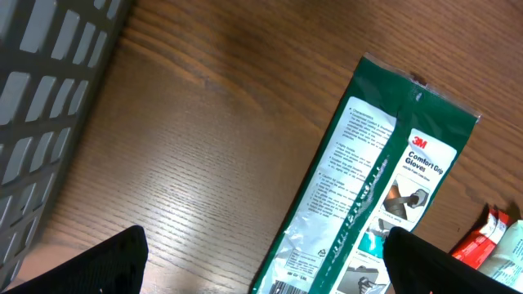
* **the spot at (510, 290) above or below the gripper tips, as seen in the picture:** below
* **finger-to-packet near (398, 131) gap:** 8 inches
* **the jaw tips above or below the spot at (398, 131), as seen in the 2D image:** below
